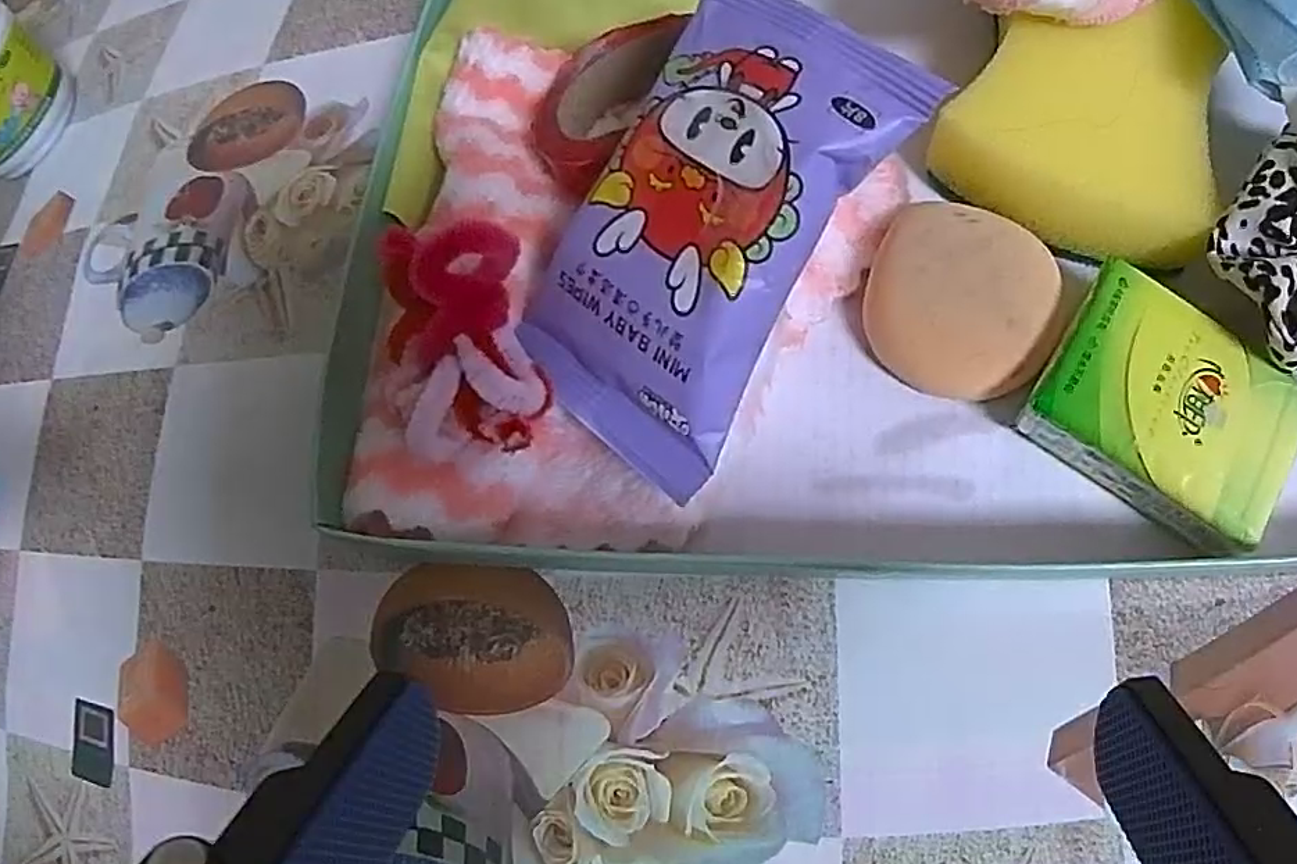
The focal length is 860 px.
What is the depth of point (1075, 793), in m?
0.176
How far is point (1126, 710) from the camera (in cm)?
9.7
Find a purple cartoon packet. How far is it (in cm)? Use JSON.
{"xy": [770, 113], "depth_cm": 15.6}
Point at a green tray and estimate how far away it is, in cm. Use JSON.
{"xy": [407, 138], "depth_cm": 20.9}
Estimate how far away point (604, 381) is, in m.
0.182
